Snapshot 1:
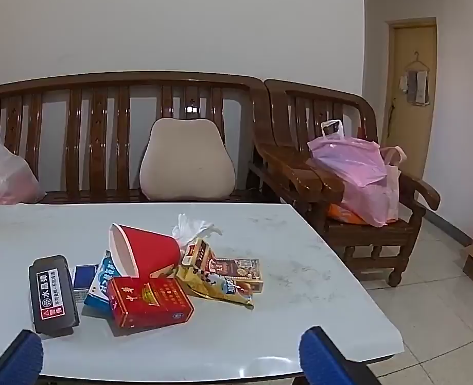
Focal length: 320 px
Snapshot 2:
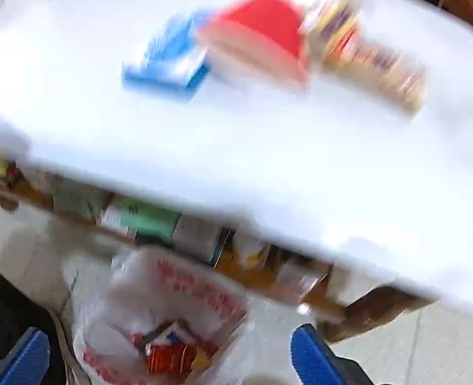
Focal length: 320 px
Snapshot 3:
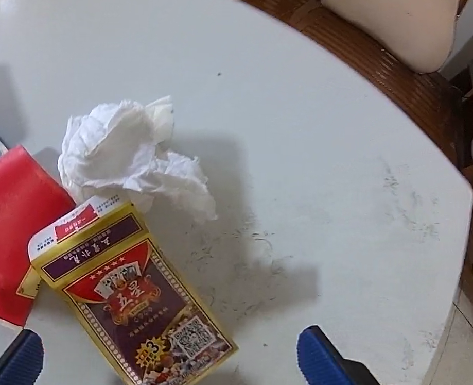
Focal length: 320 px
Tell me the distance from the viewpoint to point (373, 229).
0.2 m
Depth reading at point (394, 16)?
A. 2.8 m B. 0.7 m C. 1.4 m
B
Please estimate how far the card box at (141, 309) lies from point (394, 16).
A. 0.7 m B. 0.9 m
B
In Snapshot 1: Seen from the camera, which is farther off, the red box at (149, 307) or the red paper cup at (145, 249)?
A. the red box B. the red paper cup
B
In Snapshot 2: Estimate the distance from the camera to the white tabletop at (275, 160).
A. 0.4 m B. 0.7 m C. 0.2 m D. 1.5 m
C
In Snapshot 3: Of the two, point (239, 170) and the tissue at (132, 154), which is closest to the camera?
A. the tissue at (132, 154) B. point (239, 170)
A
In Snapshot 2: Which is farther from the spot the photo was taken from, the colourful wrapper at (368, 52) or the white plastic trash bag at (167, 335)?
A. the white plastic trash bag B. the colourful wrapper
A
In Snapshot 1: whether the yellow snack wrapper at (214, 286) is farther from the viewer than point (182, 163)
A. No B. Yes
A
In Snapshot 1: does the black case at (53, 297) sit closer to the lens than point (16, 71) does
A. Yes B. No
A
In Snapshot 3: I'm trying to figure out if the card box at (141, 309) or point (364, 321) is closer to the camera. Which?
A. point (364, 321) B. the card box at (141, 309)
B
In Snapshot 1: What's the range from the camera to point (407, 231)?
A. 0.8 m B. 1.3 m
B
